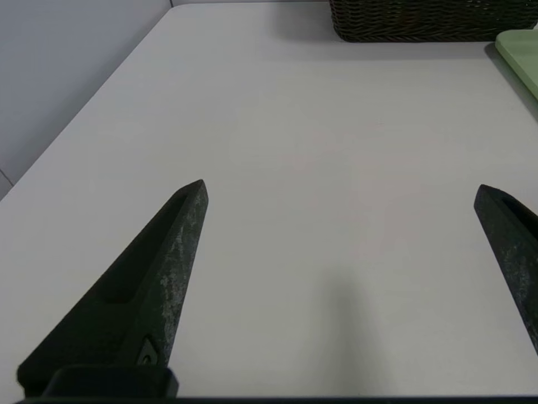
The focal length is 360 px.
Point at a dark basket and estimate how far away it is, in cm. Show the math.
Pixel: (436, 22)
Opposite edges: (332, 21), (537, 21)
Span in the image = 537 - 332 = 205 px
Real span ≈ 23.7 cm
Distance = focal length × real span / span in the image = 360 × 23.7 / 205 = 41.6 cm
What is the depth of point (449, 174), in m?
0.263
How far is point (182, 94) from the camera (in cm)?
35.5
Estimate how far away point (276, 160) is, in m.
0.278
